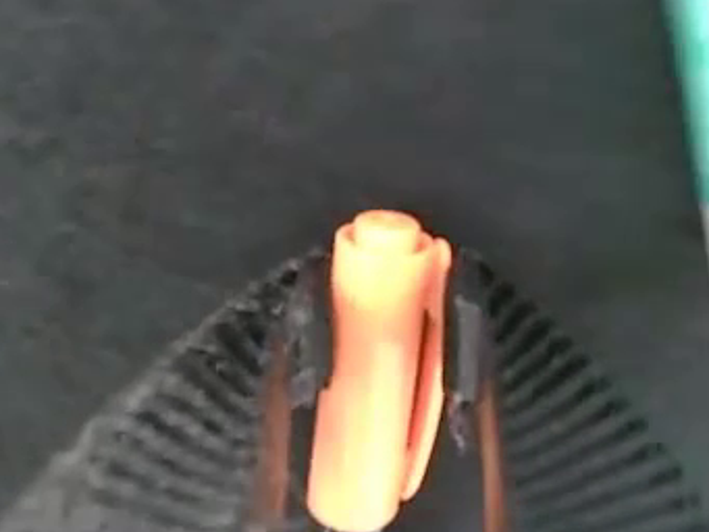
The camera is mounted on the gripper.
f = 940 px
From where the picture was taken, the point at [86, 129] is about 5 in away.
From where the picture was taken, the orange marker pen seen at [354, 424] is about 5 in away.
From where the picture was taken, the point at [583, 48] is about 4 in away.
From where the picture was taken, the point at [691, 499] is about 4 in away.
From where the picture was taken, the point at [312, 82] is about 5 in away.
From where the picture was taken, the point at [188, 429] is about 4 in away.
